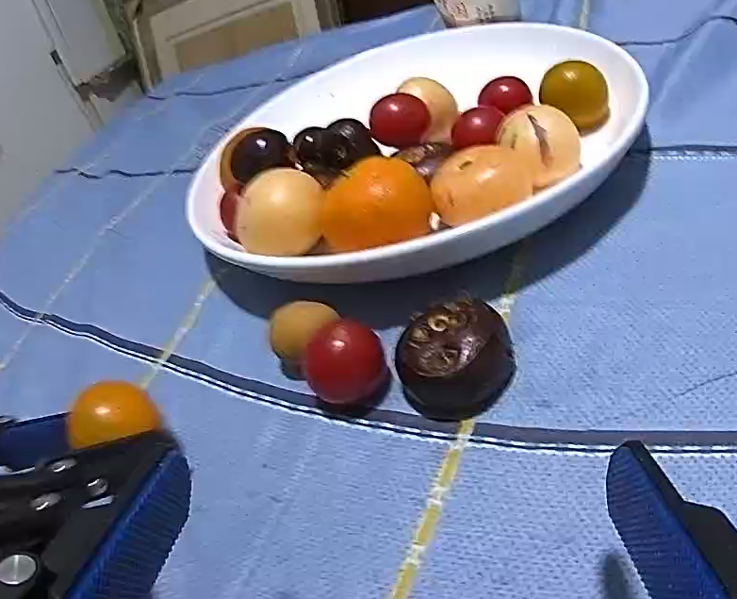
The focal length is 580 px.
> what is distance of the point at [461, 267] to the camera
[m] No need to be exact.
It's 0.25m away.
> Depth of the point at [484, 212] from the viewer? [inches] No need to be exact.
Maybe 9in.
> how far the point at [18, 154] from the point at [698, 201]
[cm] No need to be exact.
~150cm
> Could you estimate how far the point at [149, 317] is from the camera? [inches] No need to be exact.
Roughly 12in from the viewpoint.
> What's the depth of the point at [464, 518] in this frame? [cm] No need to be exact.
The camera is 16cm from the point at [464, 518].
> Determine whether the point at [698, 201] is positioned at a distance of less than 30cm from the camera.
Yes.
